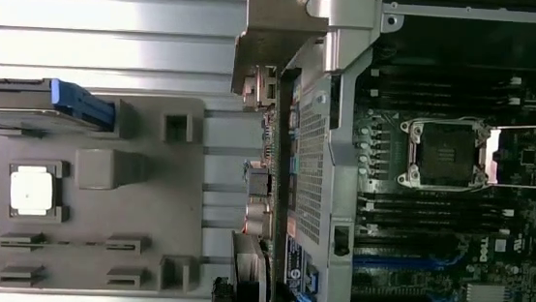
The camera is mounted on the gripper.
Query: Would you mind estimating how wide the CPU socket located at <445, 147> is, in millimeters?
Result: 81 millimeters.
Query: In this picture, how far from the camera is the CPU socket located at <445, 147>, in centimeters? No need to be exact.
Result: 40 centimeters.
